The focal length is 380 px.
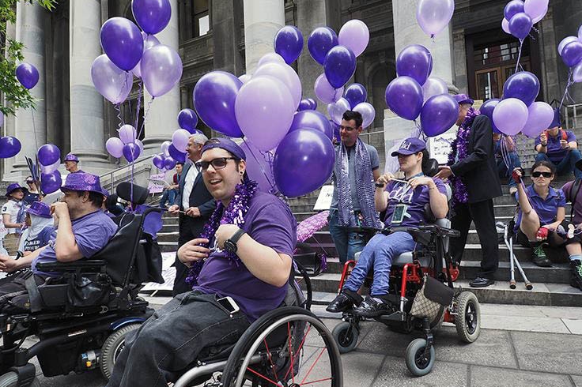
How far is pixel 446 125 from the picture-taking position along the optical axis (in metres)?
4.58

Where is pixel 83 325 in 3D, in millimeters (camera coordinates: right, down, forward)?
(-1530, 970, 2768)

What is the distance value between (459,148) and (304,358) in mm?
2992

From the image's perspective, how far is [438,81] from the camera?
20.2 feet

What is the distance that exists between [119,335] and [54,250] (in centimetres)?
84

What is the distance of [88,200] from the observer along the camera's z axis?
2976mm

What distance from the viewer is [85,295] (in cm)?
263

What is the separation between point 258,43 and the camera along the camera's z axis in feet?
34.5

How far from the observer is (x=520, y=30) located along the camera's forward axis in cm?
753

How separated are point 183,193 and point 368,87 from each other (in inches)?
515

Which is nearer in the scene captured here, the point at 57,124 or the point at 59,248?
the point at 59,248

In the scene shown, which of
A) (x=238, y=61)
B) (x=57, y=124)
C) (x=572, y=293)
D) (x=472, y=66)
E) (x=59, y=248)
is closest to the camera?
(x=59, y=248)

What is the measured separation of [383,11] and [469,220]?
44.2ft

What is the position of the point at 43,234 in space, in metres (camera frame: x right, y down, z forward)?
(-2.76, 0.46, 4.19)

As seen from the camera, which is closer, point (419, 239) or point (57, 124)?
point (419, 239)

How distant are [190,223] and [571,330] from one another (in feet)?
12.1

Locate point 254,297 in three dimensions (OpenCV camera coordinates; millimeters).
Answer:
(-189, 532, 1944)

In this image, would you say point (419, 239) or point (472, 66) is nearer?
point (419, 239)

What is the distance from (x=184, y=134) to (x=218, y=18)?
1145cm

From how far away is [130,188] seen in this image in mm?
3231

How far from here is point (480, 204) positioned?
439cm

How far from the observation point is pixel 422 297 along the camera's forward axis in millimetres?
2833

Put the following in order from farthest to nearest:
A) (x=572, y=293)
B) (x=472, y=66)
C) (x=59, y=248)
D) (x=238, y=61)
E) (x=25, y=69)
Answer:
(x=238, y=61)
(x=472, y=66)
(x=25, y=69)
(x=572, y=293)
(x=59, y=248)
